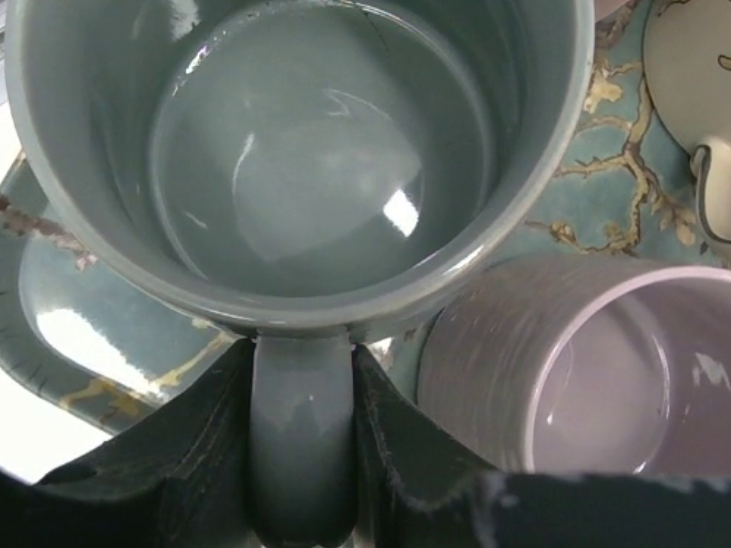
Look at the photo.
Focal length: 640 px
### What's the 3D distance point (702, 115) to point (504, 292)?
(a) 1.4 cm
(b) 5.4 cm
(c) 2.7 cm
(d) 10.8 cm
d

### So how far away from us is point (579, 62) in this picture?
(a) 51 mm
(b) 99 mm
b

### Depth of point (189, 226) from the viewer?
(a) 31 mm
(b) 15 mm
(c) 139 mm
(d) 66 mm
c

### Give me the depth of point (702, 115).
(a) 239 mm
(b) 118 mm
a

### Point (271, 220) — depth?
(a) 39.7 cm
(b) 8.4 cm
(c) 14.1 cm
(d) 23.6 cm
c

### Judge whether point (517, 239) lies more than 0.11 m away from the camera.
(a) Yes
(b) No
a

